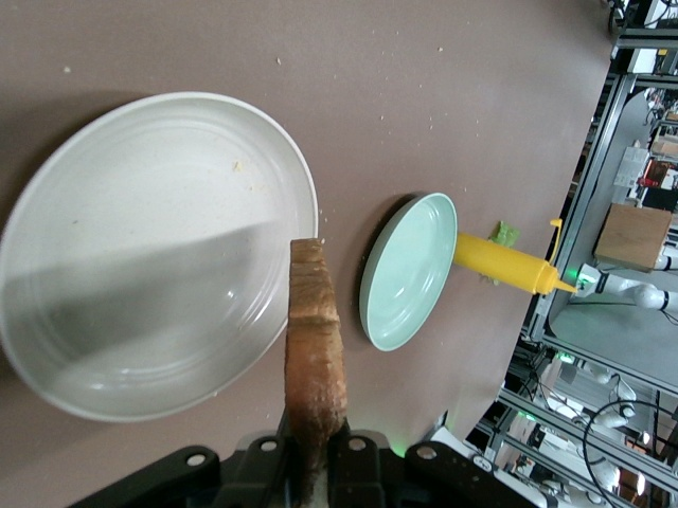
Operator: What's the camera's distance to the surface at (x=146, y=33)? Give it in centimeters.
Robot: 20.7
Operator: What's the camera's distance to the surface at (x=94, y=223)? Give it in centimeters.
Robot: 20.8
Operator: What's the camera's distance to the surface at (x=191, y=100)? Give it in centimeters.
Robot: 21.7
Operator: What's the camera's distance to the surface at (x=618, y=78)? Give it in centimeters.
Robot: 166.6
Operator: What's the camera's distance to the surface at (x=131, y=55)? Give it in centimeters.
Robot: 20.5
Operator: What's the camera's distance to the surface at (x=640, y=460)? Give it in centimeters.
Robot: 133.1
